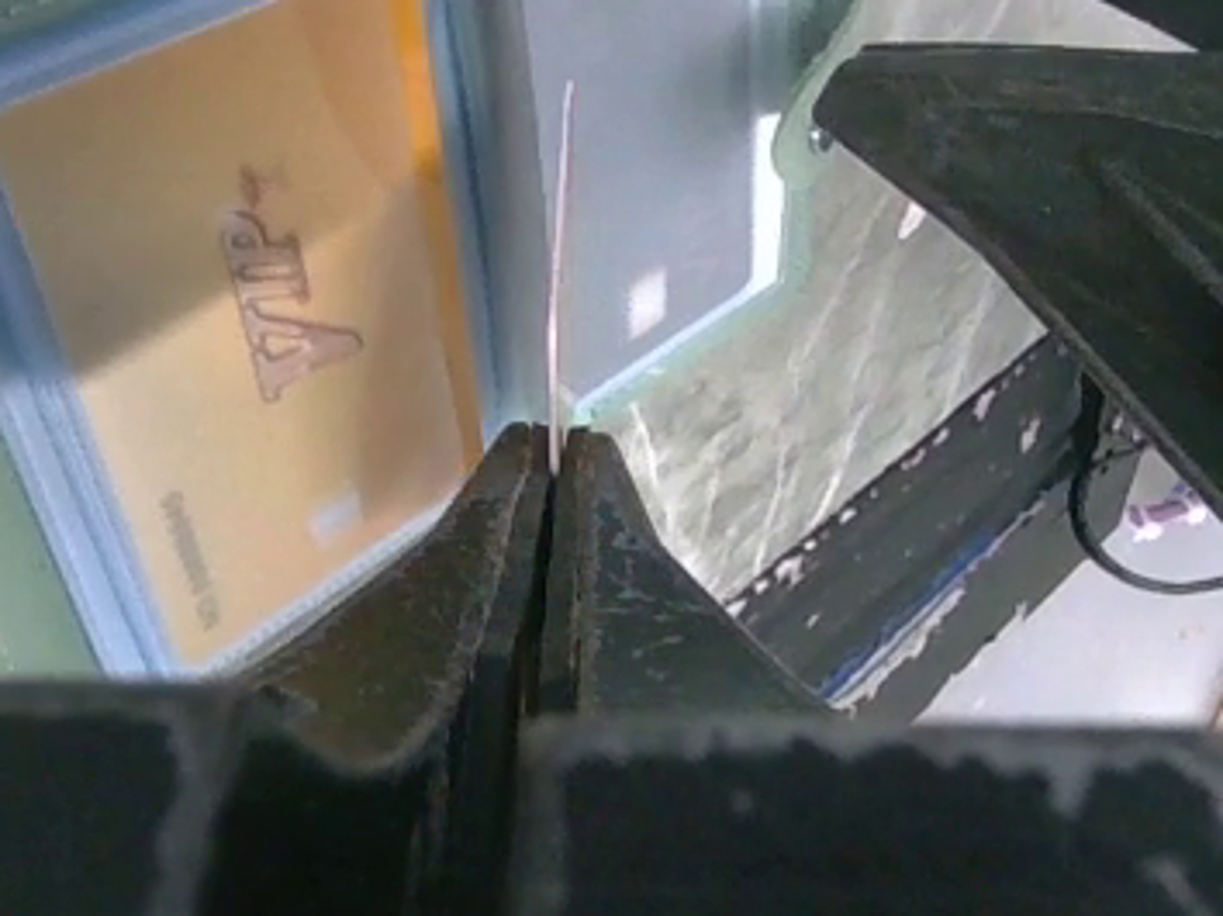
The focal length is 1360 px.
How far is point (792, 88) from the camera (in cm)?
23.5
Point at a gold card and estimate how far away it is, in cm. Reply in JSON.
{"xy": [233, 205], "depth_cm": 16.4}
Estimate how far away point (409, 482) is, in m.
0.21
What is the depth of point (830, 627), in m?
0.35
